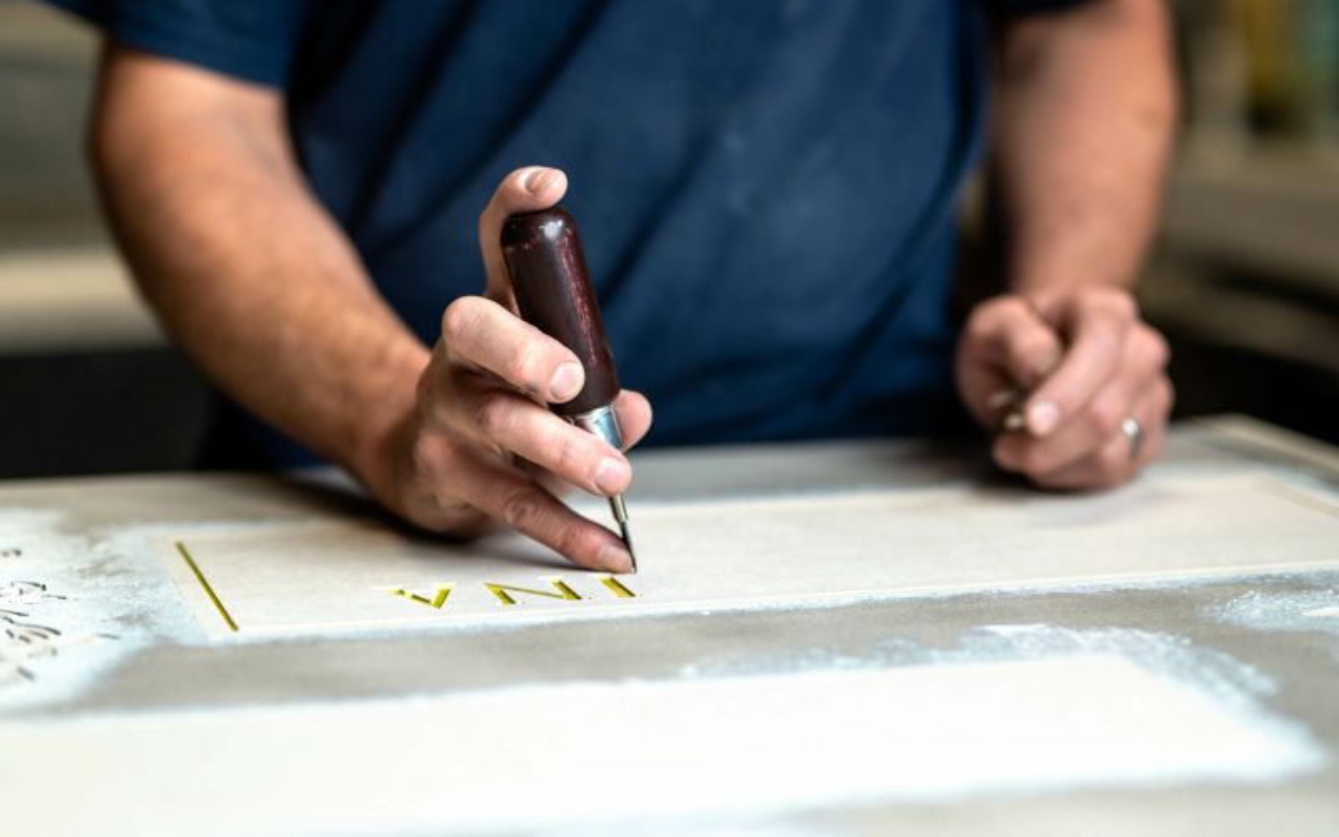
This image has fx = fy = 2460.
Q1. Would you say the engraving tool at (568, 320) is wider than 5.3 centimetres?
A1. No.

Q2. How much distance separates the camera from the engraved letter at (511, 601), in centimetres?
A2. Around 104.9 centimetres.

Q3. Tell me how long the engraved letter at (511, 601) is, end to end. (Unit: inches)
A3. Around 1.5 inches.

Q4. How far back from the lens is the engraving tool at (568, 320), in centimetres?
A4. Around 105.7 centimetres.

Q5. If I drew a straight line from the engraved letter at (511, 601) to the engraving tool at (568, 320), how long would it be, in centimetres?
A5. Around 12.3 centimetres.

